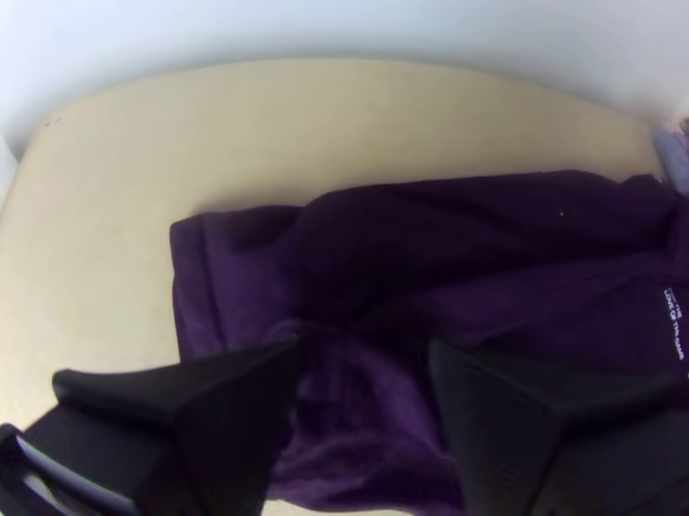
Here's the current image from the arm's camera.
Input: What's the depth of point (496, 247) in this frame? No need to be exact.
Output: 0.20 m.
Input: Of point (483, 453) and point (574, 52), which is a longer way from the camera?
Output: Point (574, 52).
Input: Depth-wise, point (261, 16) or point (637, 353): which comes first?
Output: Point (637, 353).
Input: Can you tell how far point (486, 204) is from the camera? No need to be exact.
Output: 0.22 m.
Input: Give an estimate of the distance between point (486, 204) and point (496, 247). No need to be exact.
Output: 0.04 m.
